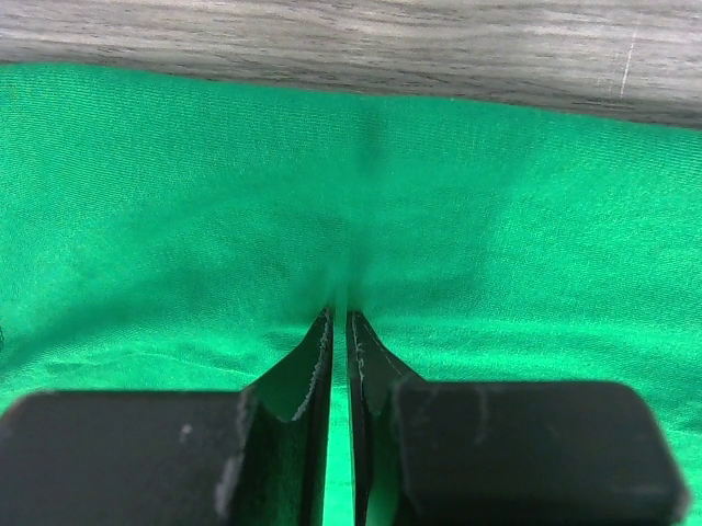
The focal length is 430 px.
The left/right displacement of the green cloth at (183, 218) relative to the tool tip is 5 cm to the left.
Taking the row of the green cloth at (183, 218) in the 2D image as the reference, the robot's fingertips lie below it.
